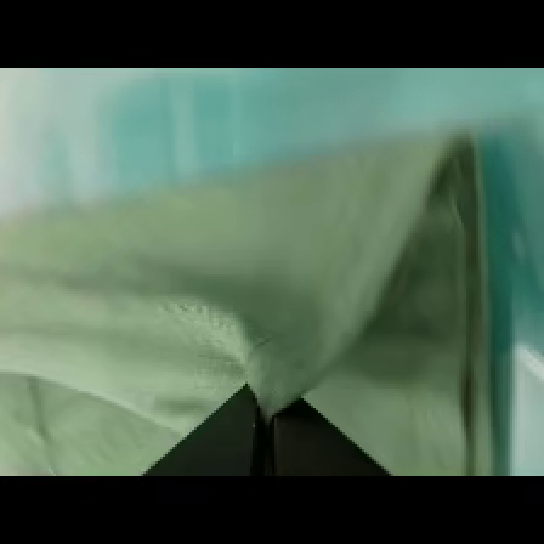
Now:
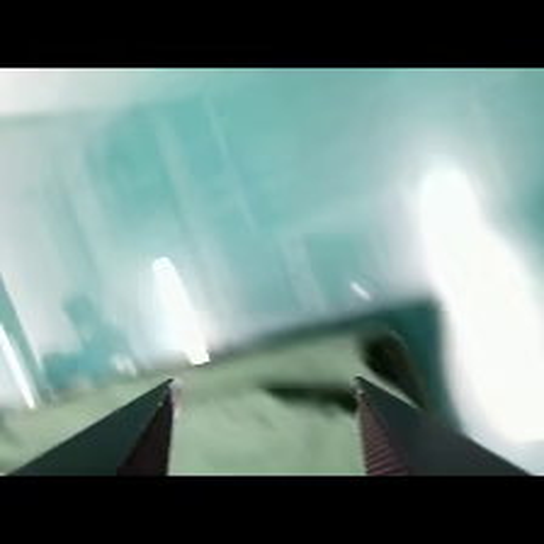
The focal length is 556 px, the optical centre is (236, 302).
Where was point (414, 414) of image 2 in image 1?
on the gripper
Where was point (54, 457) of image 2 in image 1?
on the gripper
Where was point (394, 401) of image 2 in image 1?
on the gripper
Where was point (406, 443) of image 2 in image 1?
on the gripper
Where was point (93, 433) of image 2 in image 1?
on the gripper
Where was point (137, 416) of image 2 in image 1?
on the gripper
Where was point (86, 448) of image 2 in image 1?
on the gripper
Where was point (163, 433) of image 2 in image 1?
on the gripper
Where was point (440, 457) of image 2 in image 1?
on the gripper
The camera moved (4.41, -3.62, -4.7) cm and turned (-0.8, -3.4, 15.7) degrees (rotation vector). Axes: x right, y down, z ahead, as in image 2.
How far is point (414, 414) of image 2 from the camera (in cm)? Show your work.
Same point in image 1: it moves with the camera, so can't triangulate
Depth by eye ≈ 16.0 cm
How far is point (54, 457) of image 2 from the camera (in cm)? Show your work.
Same point in image 1: it moves with the camera, so can't triangulate
Depth by eye ≈ 13.7 cm
